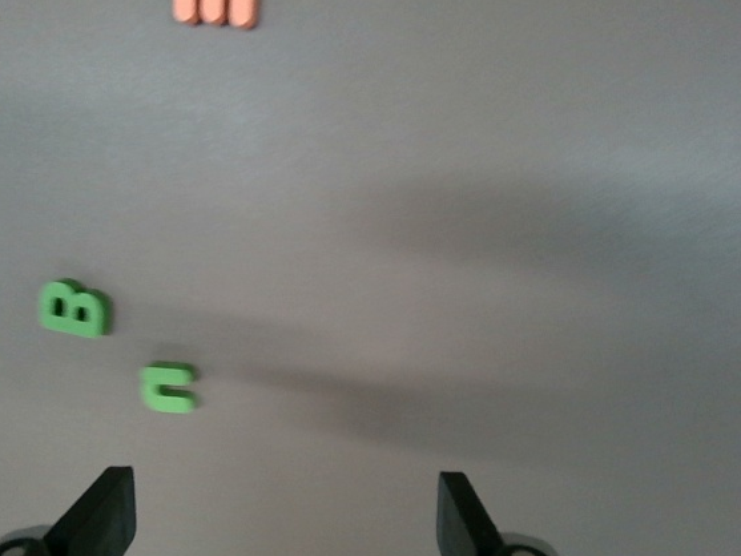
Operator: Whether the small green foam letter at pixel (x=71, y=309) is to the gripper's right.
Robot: No
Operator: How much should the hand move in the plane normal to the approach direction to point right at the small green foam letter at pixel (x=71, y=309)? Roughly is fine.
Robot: Left by 0.11m / up by 0.05m
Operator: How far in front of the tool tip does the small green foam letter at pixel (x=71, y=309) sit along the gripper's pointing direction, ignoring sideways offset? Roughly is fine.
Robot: 0.09m
